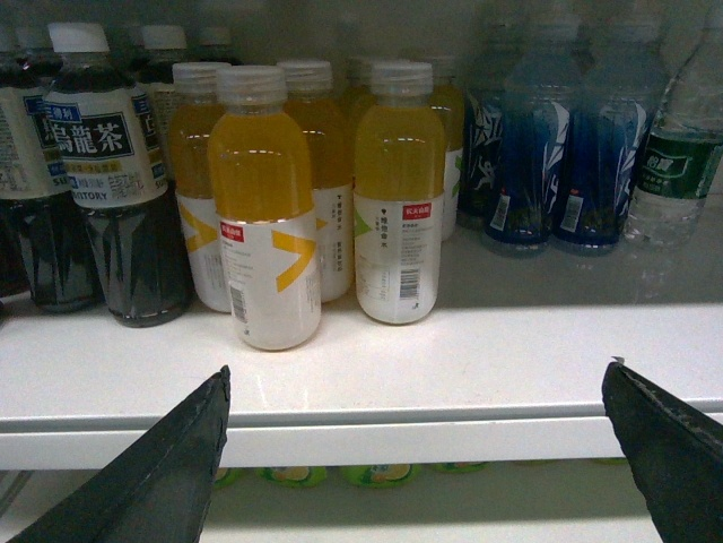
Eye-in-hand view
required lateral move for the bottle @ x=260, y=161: left
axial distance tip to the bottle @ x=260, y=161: 18.9cm
